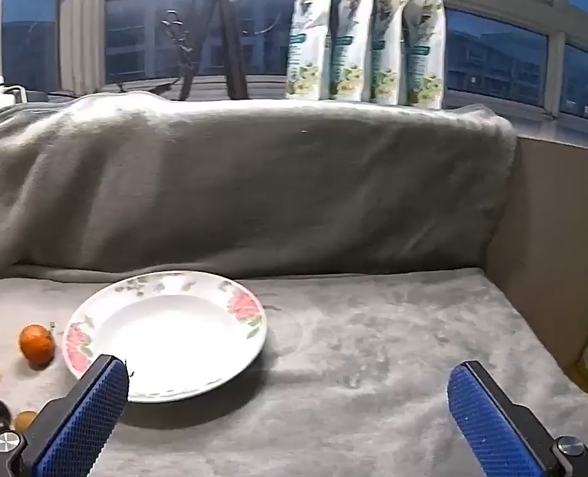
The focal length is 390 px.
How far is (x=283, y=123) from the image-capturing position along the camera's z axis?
380 millimetres

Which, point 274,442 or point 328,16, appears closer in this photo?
point 274,442

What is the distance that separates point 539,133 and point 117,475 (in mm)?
1484

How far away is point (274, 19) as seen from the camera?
1.030 meters

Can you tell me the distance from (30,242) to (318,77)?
0.445m

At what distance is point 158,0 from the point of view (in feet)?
3.138

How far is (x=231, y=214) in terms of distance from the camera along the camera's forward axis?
41.6 cm

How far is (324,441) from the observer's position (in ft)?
0.780

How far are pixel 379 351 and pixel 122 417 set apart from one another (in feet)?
0.725

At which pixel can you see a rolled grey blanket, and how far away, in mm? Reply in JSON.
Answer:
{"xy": [208, 182], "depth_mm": 393}

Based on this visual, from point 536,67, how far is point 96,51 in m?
1.482

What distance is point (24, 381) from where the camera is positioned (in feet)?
0.855

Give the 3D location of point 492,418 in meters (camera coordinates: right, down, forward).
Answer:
(0.049, 0.044, 0.079)

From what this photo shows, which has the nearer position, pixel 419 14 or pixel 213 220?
pixel 213 220

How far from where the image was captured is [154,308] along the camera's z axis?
1.174ft

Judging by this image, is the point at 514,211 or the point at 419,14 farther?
the point at 419,14

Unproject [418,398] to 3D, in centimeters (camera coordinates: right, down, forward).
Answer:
(9.8, 12.4, 27.3)

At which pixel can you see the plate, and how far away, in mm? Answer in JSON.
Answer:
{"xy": [245, 339], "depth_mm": 310}

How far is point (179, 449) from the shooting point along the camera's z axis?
0.739 ft

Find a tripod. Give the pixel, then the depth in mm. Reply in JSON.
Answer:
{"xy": [225, 10], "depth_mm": 417}
